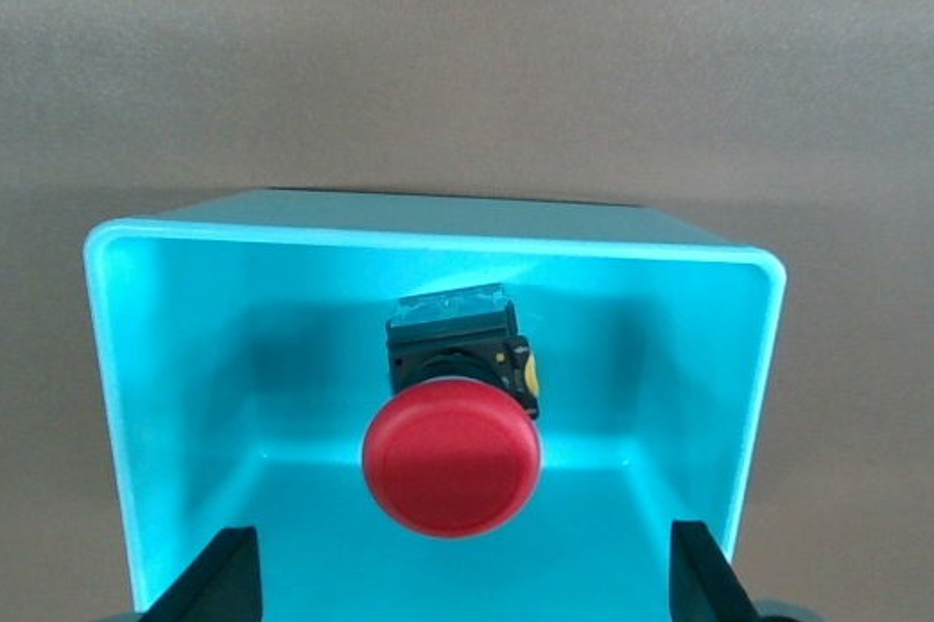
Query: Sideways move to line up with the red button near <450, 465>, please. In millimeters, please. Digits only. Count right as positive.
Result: -3
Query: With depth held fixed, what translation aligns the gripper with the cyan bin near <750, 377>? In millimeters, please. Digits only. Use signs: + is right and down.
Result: (+64, -41)
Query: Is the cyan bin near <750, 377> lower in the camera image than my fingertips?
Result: no
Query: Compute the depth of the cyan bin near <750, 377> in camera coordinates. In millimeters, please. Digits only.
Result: 156
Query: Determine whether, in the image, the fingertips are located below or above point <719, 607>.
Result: above
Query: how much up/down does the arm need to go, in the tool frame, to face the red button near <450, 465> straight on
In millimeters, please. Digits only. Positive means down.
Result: -24
